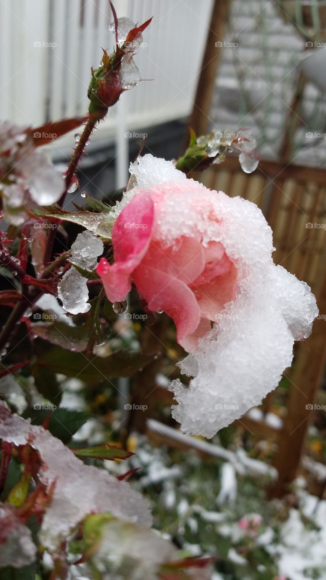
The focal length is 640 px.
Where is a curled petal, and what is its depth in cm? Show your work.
Location: (128, 246)
Edge pixels: (109, 299), (146, 194)
Apparent size = sqrt((146 - 109)^2 + (299 - 194)^2) = 111 px
Physical size: about 2.8 cm
Depth = focal length * physical size / apparent size = 640 * 2.8 / 111 = 16.1 cm
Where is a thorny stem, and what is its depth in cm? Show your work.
Location: (70, 177)
Edge pixels: (45, 265), (91, 118)
Apparent size = sqrt((91 - 45)^2 + (265 - 118)^2) = 154 px
Physical size: about 4.9 cm
Depth = focal length * physical size / apparent size = 640 * 4.9 / 154 = 20.4 cm
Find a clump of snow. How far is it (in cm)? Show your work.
Location: (240, 319)
Edge pixels: (168, 161), (255, 405)
Apparent size = sqrt((255 - 168)^2 + (405 - 161)^2) = 259 px
Physical size: about 6.8 cm
Depth = focal length * physical size / apparent size = 640 * 6.8 / 259 = 16.8 cm
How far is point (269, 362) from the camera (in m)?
0.168
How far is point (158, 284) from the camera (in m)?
0.161
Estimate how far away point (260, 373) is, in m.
0.167
